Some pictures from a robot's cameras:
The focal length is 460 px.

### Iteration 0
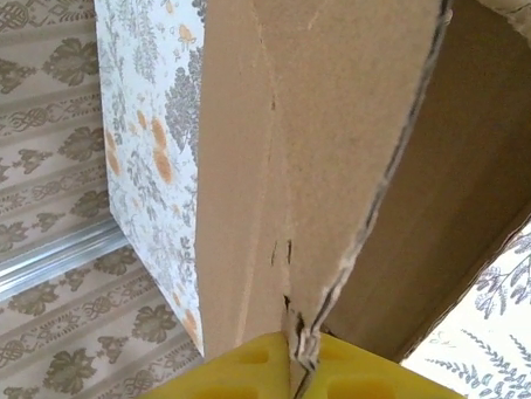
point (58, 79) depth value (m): 0.552
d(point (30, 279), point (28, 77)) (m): 0.364

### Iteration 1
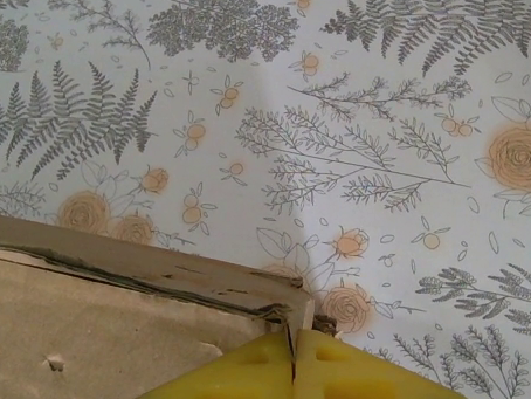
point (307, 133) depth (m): 0.305
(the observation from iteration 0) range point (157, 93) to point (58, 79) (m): 0.187
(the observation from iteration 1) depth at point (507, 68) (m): 0.290
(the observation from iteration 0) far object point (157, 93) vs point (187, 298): point (187, 298)
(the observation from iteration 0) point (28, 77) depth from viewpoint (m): 0.527
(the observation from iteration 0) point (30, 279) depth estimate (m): 0.751
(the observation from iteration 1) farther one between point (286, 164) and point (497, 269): point (286, 164)
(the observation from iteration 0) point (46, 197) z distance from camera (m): 0.689
